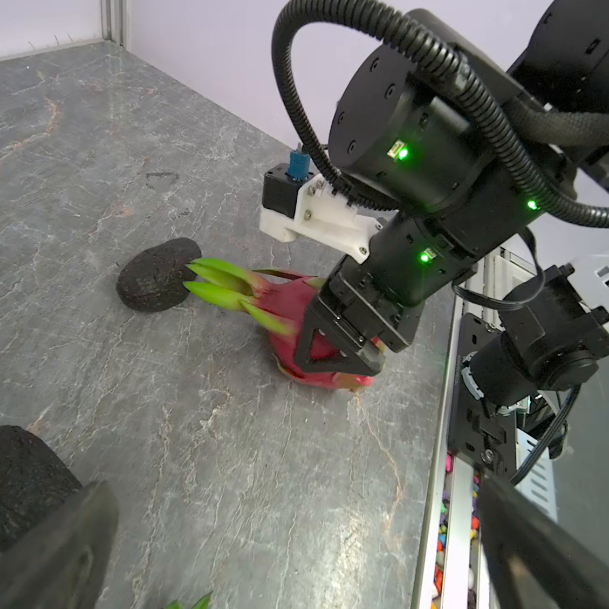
Is the separation between the dragon fruit located at [292, 324] and the tool tip below 40 centimeters?
Answer:
Yes.
